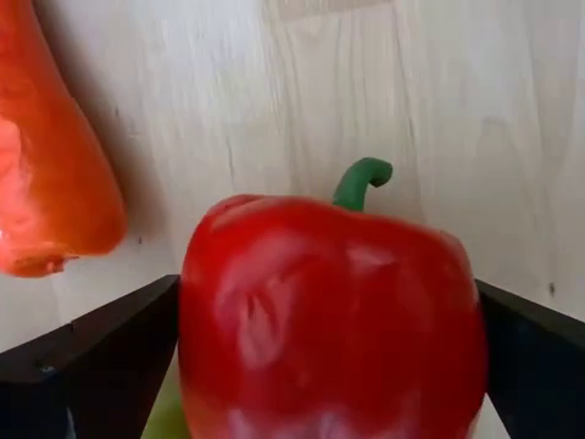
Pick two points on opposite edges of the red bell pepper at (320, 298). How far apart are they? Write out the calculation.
True span ≈ 6.3 cm
Opposite edges: (180, 298), (477, 298)
Span in pixels = 477 - 180 = 297 px
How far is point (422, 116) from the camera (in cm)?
14.0
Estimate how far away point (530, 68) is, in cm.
13.9
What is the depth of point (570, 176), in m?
0.143
